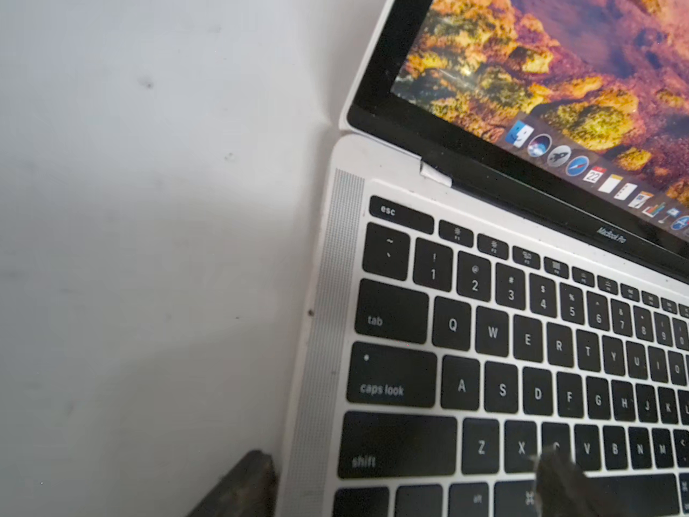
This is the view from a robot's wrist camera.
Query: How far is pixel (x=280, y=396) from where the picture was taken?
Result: approx. 106 millimeters
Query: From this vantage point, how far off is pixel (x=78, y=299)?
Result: approx. 97 millimeters
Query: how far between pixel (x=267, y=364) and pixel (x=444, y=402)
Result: approx. 56 millimeters
